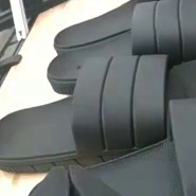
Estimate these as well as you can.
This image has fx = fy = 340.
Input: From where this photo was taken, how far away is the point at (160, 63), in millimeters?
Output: 305 mm
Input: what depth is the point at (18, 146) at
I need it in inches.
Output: 13.5 in
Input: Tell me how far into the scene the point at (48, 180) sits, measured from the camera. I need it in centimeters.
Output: 9.0 cm
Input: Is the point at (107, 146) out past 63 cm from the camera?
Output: no
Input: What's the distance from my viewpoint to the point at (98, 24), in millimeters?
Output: 487 mm
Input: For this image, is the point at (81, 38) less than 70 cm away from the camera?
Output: yes
